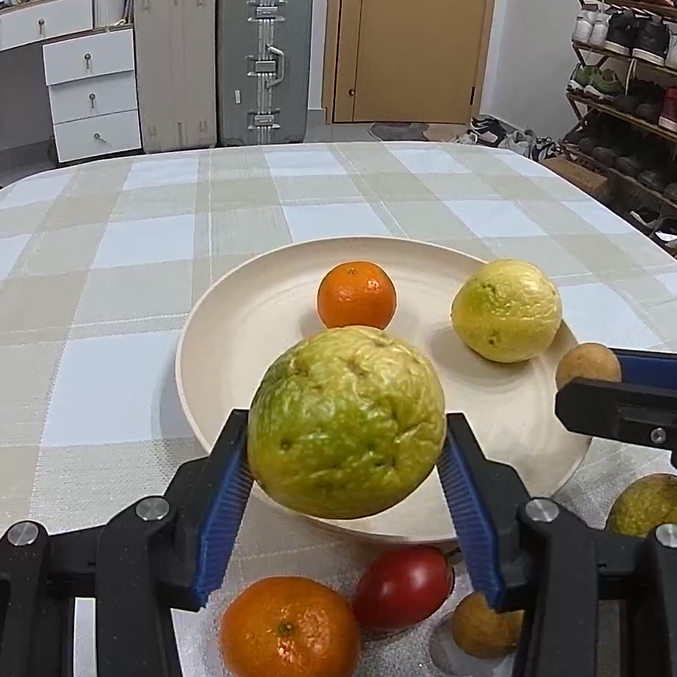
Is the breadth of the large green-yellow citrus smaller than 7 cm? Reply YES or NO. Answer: YES
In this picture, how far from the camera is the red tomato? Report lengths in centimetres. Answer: 12.0
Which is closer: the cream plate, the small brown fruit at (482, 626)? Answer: small brown fruit
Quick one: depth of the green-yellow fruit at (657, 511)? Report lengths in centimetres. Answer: 12.3
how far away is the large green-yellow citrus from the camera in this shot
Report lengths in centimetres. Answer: 8.2
